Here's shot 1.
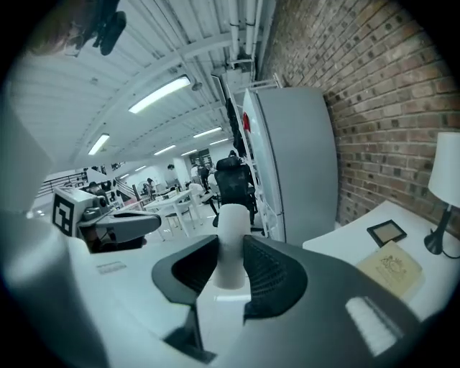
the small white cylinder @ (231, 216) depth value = 0.11 m
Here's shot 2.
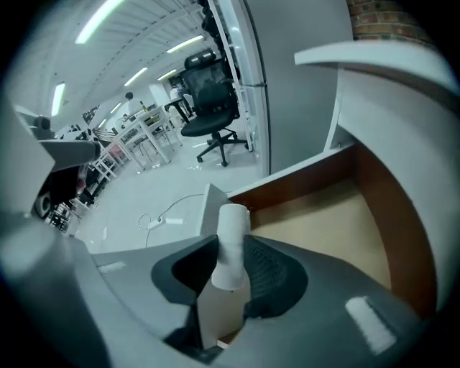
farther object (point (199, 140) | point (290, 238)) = point (199, 140)
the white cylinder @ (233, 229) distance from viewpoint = 0.11 m
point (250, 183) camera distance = 0.90 m
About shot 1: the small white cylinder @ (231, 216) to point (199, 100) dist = 3.23 m
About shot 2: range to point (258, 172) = 0.95 m
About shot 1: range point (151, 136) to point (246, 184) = 3.56 m
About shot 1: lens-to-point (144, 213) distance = 0.15 m
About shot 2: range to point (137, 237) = 0.80 m
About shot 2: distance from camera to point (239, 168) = 1.05 m
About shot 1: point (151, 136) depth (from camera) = 2.96 m
